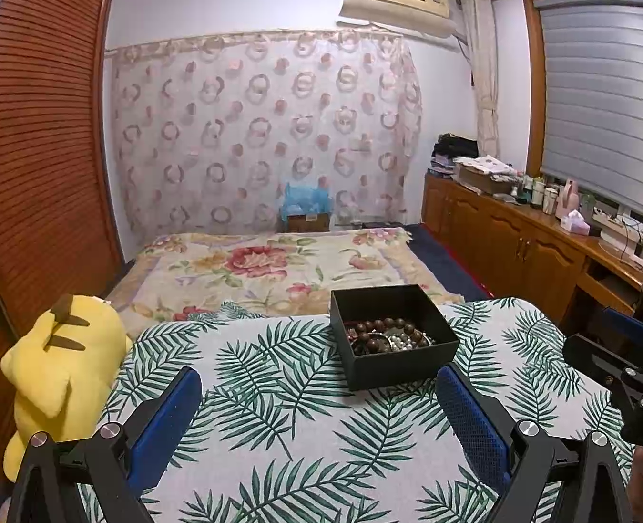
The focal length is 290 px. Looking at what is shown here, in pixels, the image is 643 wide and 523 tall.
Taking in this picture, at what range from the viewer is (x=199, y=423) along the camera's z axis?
0.25 metres

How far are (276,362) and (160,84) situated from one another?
2.17 metres

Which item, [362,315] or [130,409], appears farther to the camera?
[362,315]

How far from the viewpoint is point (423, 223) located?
2364mm

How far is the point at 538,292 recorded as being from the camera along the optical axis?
3.921 feet

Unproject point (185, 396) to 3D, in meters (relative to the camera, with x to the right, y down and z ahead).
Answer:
(-0.050, 0.048, 0.091)

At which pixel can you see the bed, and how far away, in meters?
(272, 266), 1.195 meters

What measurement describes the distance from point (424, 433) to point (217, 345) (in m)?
0.28

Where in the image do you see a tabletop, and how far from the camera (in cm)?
(272, 438), 24.6 cm

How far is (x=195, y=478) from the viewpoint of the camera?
0.639 ft

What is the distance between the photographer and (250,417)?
268 mm

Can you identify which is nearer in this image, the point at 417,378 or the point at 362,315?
the point at 417,378

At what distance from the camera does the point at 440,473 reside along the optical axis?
0.667ft

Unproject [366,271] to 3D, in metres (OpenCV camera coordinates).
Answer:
(0.179, 0.038, 1.168)

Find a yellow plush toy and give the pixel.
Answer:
(63, 371)

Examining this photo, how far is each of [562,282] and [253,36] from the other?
2.39 metres

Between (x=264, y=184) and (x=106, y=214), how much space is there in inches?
48.12

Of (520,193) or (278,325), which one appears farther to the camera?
(520,193)

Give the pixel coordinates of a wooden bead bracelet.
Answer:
(384,330)

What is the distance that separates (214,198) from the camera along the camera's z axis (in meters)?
2.02

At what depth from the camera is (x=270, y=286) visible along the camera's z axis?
3.431ft
